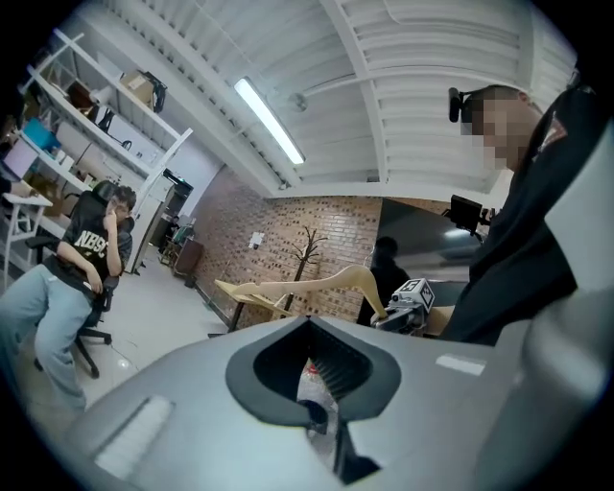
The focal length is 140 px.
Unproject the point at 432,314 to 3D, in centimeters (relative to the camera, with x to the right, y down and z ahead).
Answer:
(32.6, 17.9, 28.5)

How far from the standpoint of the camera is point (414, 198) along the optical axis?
1466 mm

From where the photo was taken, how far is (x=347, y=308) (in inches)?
54.75

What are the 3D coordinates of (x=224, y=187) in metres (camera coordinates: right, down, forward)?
(-2.857, -2.019, 4.454)

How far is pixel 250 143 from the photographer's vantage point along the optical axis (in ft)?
6.819

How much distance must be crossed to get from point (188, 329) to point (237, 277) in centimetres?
112.5

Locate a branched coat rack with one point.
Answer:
(310,251)

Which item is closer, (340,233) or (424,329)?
(424,329)

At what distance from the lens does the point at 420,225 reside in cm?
63.8

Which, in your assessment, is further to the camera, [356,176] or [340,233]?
[356,176]

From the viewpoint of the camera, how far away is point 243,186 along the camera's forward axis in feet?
12.171

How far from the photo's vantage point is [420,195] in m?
1.440

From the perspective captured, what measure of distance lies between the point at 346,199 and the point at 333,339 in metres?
2.048

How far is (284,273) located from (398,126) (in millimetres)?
2270

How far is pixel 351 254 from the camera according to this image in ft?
5.238

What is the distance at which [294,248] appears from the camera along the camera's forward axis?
79.32 inches

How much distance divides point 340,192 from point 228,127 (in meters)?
2.011

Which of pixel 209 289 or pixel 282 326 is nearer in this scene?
pixel 282 326
